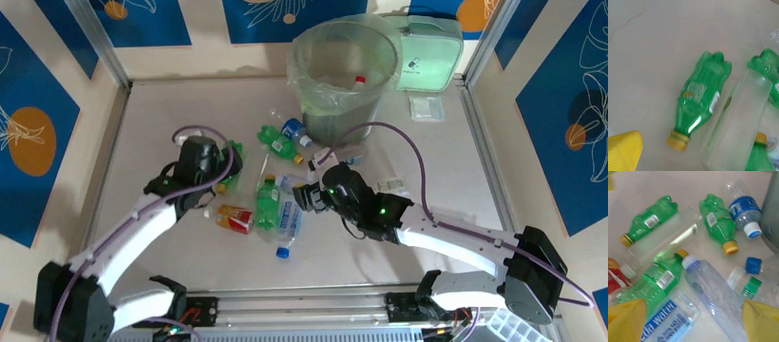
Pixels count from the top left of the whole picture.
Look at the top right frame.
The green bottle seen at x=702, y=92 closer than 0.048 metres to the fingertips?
No.
